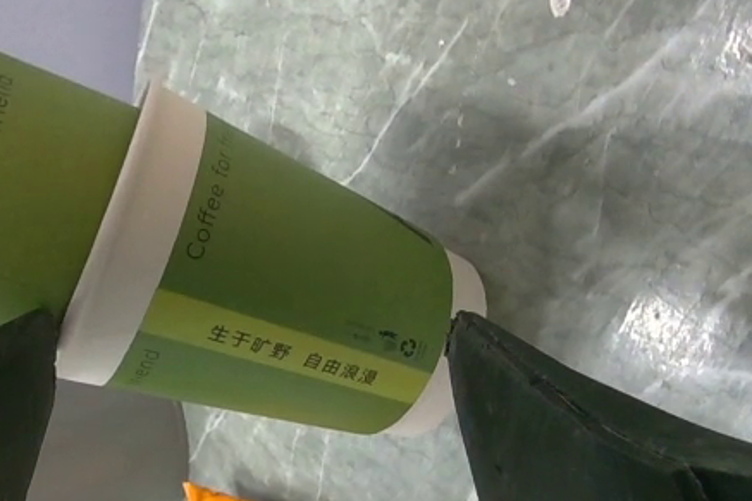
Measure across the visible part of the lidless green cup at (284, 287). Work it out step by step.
Real size ≈ 6.3 cm
Edge pixels: (240, 411), (324, 177)
Size in pixels = √((324 − 240)² + (411 − 177)²) = 249 px
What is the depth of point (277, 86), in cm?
31.1
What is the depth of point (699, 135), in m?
0.155
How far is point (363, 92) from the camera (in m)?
0.259
